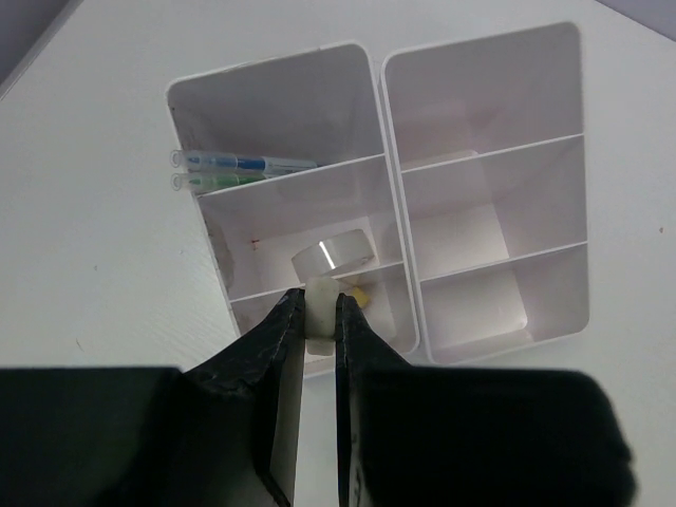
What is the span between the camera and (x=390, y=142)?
191 millimetres

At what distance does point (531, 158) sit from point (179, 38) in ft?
0.958

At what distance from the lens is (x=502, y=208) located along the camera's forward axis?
29.3 centimetres

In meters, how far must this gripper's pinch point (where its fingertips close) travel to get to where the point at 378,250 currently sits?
0.152

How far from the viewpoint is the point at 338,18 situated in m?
0.337

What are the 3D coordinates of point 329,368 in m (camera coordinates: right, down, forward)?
(-0.005, 0.066, 0.247)

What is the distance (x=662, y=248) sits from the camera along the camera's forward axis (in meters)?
0.302

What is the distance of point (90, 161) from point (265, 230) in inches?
6.31

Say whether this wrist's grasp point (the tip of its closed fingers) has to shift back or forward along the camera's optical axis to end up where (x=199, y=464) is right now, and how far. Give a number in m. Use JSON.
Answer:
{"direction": "back", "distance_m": 0.101}

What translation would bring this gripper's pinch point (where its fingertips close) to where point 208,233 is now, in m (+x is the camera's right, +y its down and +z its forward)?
(-0.057, -0.028, 0.052)

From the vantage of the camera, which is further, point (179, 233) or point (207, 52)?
point (207, 52)

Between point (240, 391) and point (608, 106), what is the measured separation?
14.63 inches

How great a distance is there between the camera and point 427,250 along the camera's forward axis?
30.3 centimetres

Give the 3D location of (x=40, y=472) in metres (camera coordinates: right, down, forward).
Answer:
(-0.021, 0.015, 0.029)

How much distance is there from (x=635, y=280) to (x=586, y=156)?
0.494 ft

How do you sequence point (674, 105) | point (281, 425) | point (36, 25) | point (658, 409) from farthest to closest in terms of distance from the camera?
point (36, 25)
point (674, 105)
point (658, 409)
point (281, 425)

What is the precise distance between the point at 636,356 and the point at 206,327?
30.6 centimetres

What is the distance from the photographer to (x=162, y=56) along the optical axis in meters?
0.335

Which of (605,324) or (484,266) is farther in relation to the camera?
(605,324)

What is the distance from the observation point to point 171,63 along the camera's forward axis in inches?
13.14

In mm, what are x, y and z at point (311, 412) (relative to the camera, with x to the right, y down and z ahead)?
(-19, 108, 288)

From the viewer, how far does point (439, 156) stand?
1.011 feet

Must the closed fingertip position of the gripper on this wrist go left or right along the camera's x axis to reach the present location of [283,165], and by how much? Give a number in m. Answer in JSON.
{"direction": "left", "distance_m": 0.025}

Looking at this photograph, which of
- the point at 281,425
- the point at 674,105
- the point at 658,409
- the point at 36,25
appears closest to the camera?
the point at 281,425

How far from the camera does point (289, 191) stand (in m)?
0.216

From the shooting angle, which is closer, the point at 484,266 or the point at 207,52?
the point at 484,266

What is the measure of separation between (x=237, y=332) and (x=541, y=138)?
19.3 centimetres
